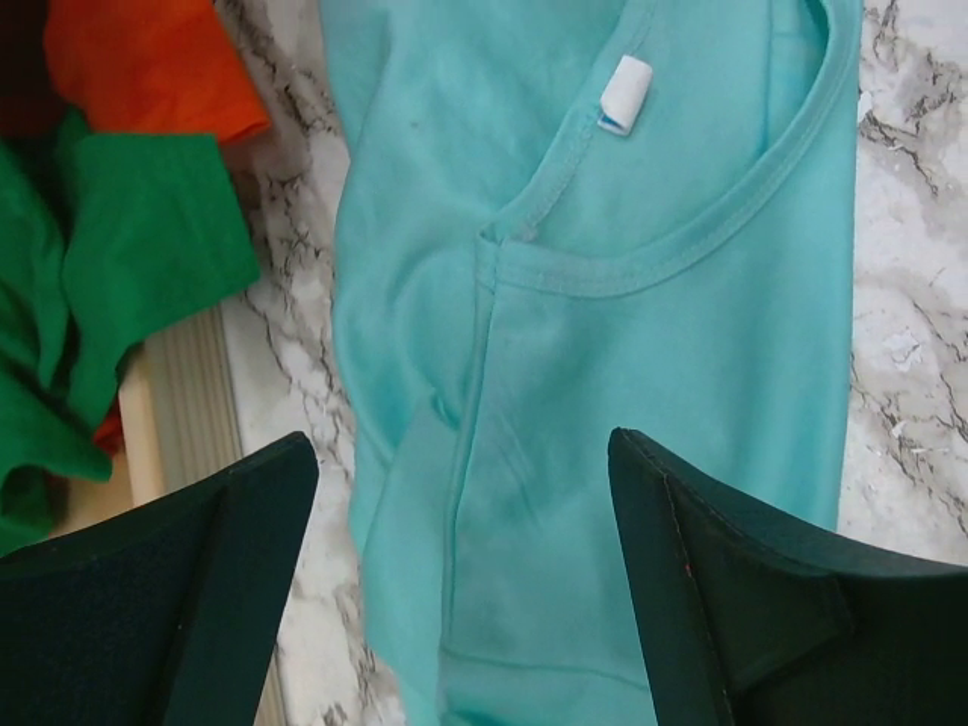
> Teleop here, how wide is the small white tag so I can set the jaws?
Around 1.4 centimeters.
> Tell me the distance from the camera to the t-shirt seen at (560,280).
Around 20.5 centimeters.
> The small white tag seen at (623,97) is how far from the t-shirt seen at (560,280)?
Around 7.8 centimeters.
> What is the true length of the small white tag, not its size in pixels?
Around 2.8 centimeters.
